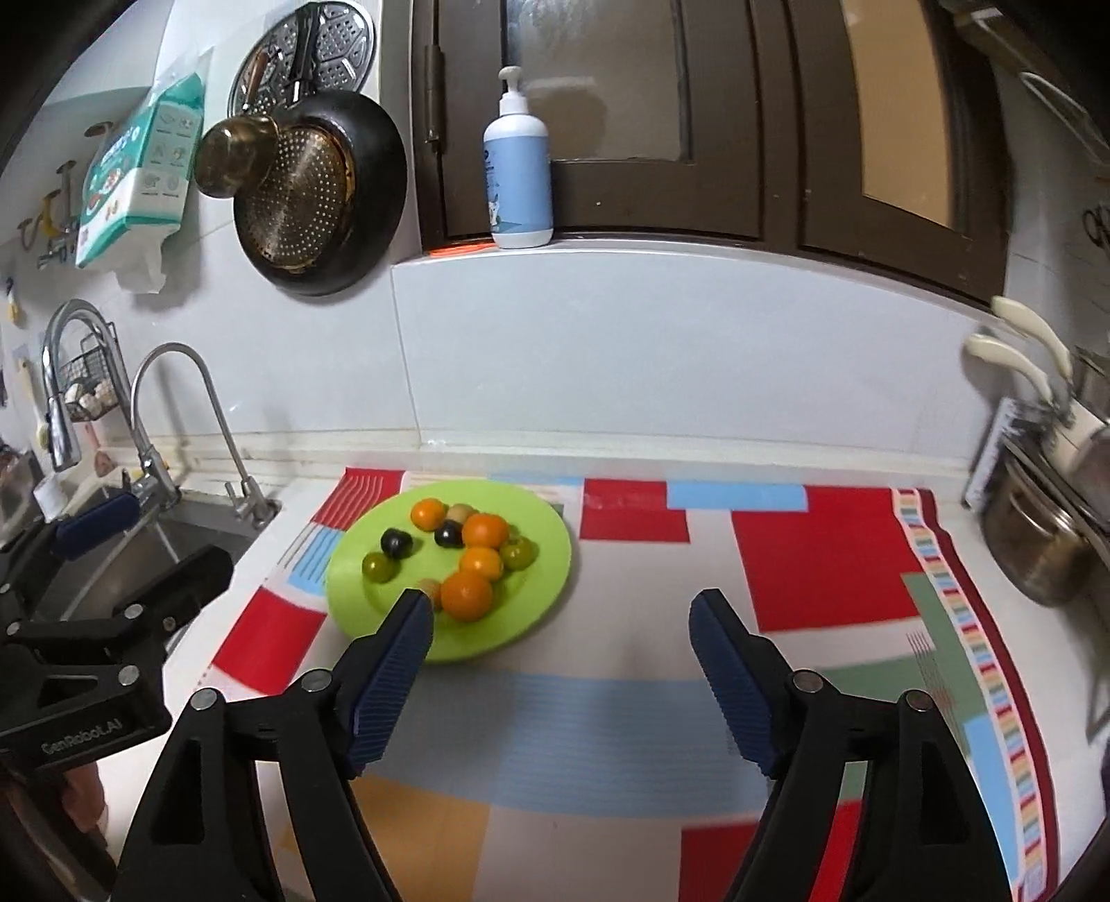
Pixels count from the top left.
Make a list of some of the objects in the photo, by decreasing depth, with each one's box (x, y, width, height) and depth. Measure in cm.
orange fruit: [410, 498, 37, 34], 38.6 cm
black fruit: [434, 520, 29, 29], 36.8 cm
black fruit: [380, 528, 33, 32], 35.5 cm
orange fruit: [463, 513, 46, 36], 35.1 cm
green fruit: [500, 536, 37, 35], 34.4 cm
green fruit: [362, 552, 36, 32], 33.4 cm
orange fruit: [459, 547, 45, 35], 32.7 cm
green plate: [325, 480, 247, 182], 30.8 cm
orange fruit: [441, 572, 52, 51], 29.4 cm
black frying pan: [234, 3, 174, 293], 25.8 cm

